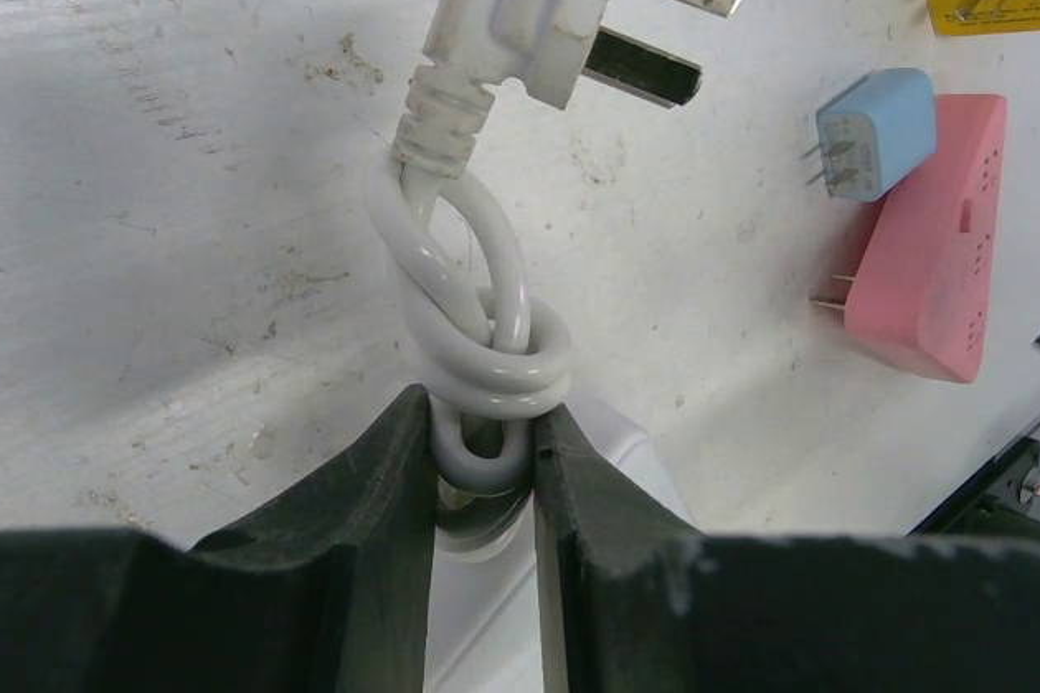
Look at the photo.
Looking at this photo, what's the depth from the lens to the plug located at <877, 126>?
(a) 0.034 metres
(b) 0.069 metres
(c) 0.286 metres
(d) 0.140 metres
c

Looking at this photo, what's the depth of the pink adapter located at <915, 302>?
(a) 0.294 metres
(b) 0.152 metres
a

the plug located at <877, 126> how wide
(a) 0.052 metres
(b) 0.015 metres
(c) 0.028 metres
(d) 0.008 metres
a

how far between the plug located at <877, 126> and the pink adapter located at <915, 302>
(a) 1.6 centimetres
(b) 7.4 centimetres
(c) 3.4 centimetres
b

